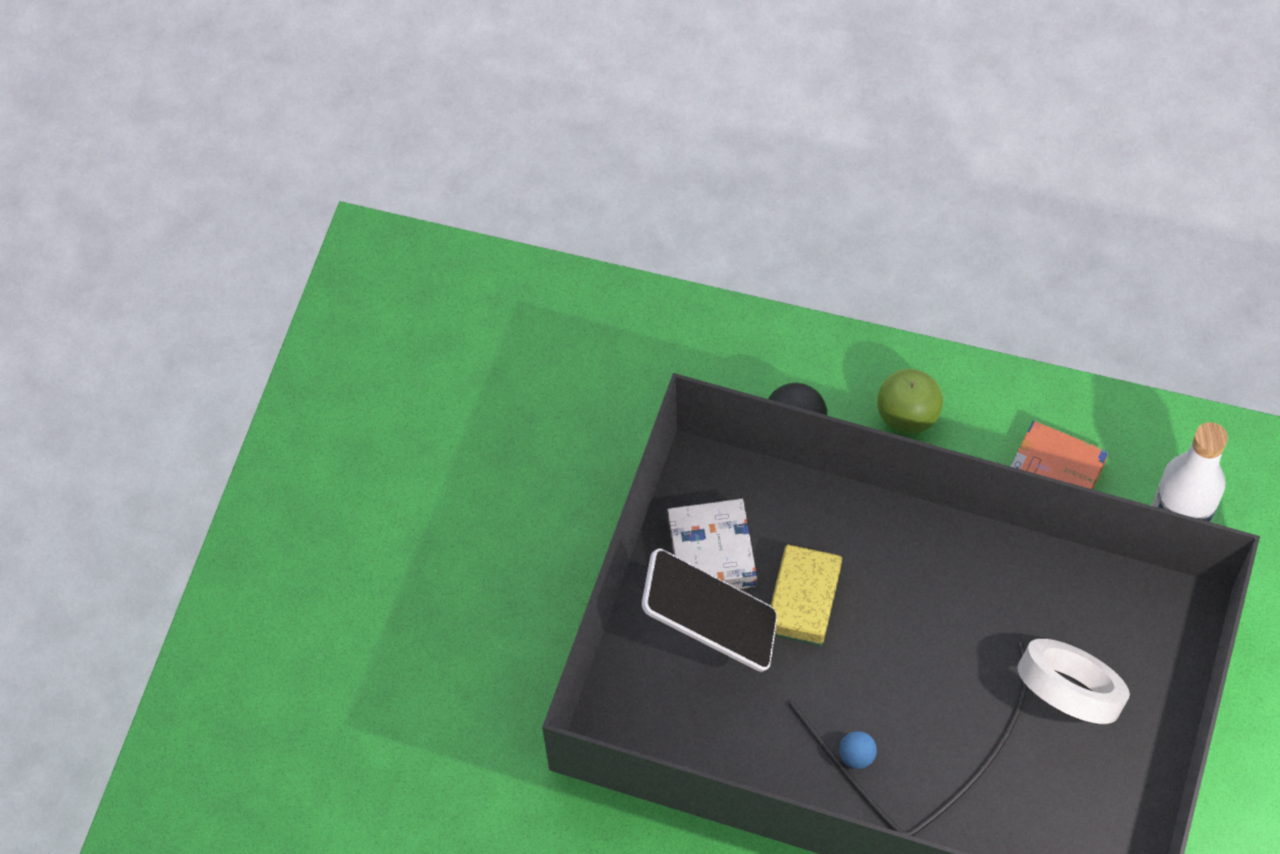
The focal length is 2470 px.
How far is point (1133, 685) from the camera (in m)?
2.456
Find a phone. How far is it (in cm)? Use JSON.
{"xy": [709, 610], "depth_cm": 241.1}
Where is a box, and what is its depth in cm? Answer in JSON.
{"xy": [1060, 456], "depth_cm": 254.9}
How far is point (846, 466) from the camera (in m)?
2.547
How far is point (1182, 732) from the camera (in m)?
2.432
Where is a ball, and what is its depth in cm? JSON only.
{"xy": [857, 750], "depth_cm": 239.4}
